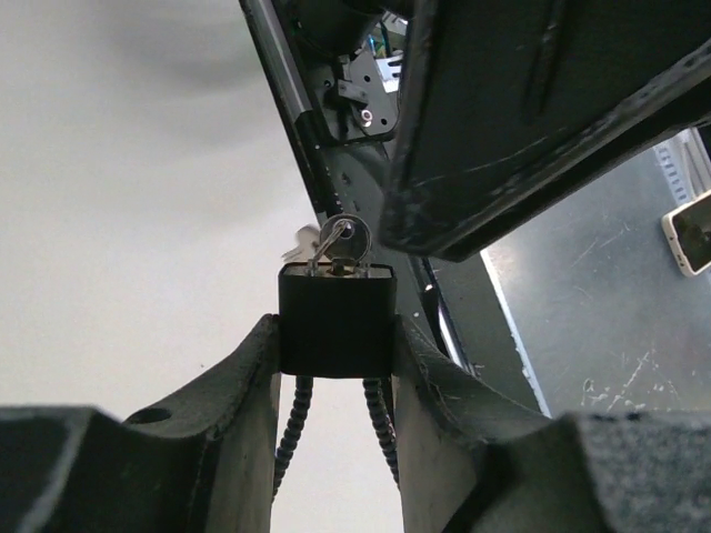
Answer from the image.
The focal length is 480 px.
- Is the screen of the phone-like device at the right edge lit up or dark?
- It looks dark.
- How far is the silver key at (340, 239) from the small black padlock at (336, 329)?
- 2.5 centimetres.
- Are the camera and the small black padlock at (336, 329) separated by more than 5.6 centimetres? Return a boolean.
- True
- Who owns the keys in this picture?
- Can't tell from the photo.
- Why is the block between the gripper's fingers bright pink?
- The block between the gripper's fingers is actually black, not pink.
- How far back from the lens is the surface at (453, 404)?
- 8.0 centimetres.
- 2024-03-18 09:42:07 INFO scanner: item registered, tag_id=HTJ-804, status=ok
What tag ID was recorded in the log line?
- The recorded tag ID was HTJ-804.
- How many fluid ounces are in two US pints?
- Two US pints equal 32 US fluid ounces.
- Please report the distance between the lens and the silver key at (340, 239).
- 13.6 centimetres.
